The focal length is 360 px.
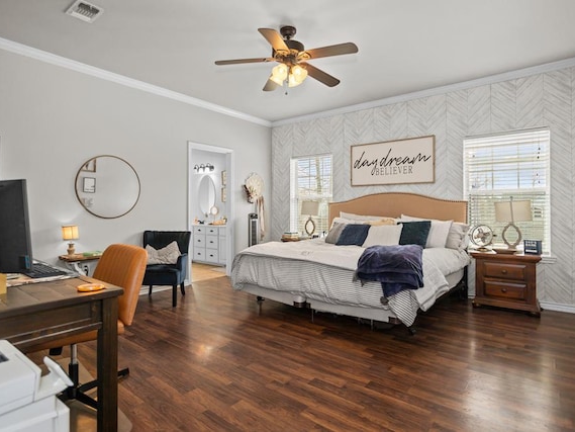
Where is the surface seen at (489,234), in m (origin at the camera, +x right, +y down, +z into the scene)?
(2.51, 0.23, 4.51)

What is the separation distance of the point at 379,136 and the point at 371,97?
0.59 metres

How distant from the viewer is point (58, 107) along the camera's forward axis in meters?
3.99

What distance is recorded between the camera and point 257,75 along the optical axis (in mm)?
4471

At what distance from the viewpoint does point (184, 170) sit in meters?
5.34

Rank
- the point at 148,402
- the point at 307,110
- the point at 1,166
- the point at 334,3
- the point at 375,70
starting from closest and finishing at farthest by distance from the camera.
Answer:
the point at 148,402, the point at 334,3, the point at 1,166, the point at 375,70, the point at 307,110

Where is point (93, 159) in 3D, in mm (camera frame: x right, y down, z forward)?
(-2334, -680, 4292)

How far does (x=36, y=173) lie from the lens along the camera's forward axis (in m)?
3.81

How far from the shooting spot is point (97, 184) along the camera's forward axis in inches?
171

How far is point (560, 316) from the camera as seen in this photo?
392 cm

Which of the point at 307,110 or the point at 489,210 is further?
the point at 307,110

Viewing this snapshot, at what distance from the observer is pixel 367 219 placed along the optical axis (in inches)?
203

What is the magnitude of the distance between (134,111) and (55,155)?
1179 mm

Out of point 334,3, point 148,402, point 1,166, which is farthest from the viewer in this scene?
point 1,166

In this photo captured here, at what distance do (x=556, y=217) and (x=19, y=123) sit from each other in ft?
19.6

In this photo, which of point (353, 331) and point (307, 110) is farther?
point (307, 110)

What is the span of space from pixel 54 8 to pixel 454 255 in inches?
179

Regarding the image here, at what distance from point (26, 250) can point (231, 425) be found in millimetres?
1330

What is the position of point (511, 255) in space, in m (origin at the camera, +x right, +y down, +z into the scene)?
(2.49, 0.44, 4.04)

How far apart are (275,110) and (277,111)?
74 mm

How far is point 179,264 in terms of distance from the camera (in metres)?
4.39

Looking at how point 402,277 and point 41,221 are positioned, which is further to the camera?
point 41,221

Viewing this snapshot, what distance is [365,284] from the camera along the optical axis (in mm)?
3156
